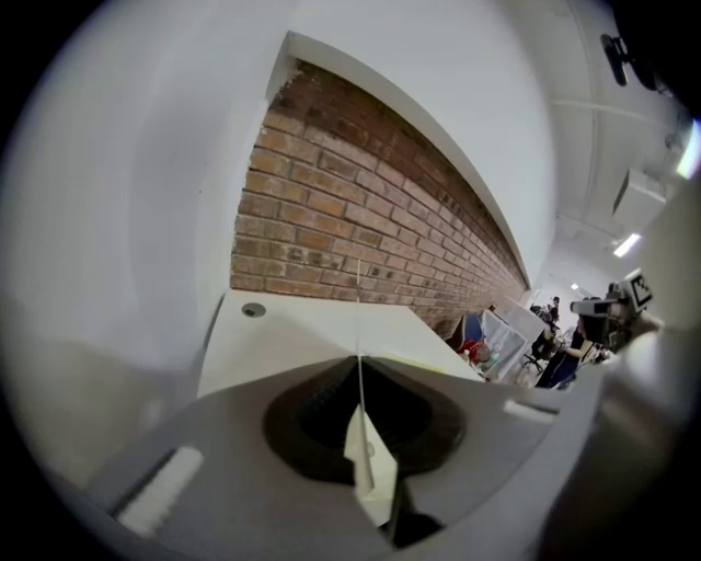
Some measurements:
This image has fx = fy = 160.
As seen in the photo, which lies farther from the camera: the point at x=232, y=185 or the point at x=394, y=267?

the point at x=394, y=267

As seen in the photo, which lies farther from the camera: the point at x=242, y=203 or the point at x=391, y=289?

the point at x=391, y=289

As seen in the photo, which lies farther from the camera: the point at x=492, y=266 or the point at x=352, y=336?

the point at x=492, y=266

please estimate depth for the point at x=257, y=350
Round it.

about 31 cm

